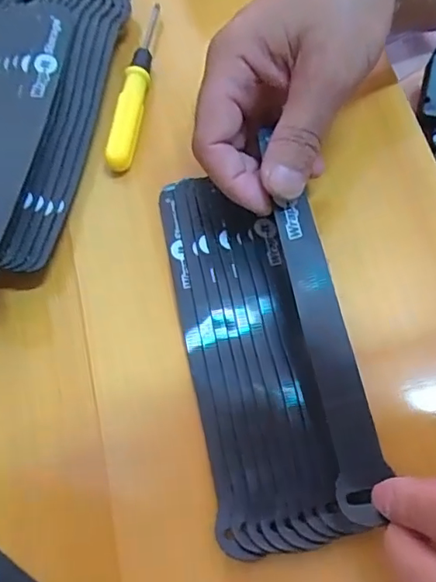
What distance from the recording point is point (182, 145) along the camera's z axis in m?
0.330

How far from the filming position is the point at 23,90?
1.043 ft

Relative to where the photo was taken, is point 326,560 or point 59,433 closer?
point 326,560

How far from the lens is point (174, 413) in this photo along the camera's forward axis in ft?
0.839

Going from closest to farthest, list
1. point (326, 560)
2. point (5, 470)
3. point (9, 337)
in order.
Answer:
point (326, 560)
point (5, 470)
point (9, 337)

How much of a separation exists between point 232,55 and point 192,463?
0.191 metres

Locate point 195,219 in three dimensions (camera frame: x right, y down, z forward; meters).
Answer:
(-0.012, -0.039, 0.296)

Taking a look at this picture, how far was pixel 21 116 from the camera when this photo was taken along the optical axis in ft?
1.025

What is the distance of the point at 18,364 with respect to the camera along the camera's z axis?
0.274 meters

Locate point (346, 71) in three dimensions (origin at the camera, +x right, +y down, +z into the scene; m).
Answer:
(0.059, -0.099, 0.248)

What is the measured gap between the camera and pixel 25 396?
0.267 metres

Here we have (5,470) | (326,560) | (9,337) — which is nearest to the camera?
(326,560)

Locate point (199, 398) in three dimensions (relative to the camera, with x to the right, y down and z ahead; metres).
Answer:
(-0.009, 0.054, 0.258)

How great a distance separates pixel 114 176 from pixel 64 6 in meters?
0.116

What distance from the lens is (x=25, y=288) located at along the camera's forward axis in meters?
0.292

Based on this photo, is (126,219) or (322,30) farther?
(126,219)

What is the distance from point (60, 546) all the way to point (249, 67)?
0.237m

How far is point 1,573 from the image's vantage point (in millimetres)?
228

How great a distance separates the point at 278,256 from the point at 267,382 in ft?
0.227

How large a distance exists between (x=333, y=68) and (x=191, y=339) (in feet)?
0.471

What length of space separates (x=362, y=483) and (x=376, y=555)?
37 mm

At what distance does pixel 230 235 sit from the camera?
28.8cm

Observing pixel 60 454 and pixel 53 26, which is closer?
pixel 60 454
